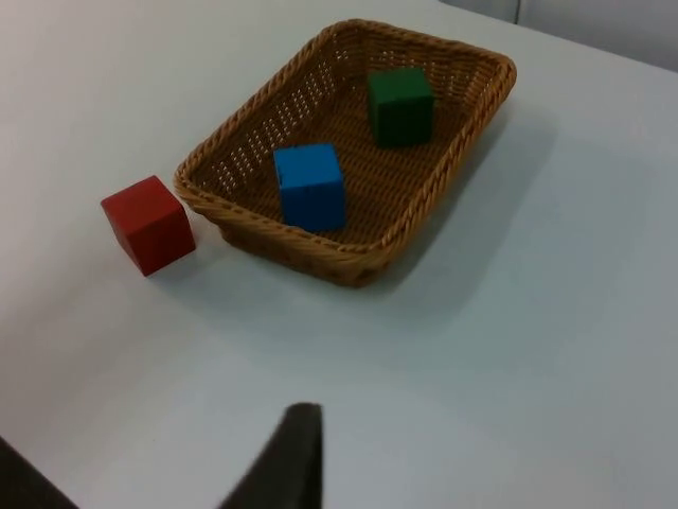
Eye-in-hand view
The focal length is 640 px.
Can you tell me which is farther away, pixel column 567, row 72 or pixel column 638, row 220? Reply in plain English.
Answer: Comparing pixel column 567, row 72 with pixel column 638, row 220, the object at greater depth is pixel column 567, row 72.
Of pixel column 444, row 125 and pixel column 24, row 333, which one is farther from the camera? Reply in plain English.
Answer: In this photo, of pixel column 24, row 333 and pixel column 444, row 125, the more distant one is pixel column 444, row 125.
Can you tell me which is farther away, pixel column 406, row 193 or pixel column 210, row 197? Reply in plain English.
Answer: Of the pair pixel column 406, row 193 and pixel column 210, row 197, the one farther out is pixel column 406, row 193.
how far between pixel column 406, row 193 and pixel column 638, row 220
Reply in plain English.
Answer: The distance from pixel column 406, row 193 to pixel column 638, row 220 is 19.1 cm.
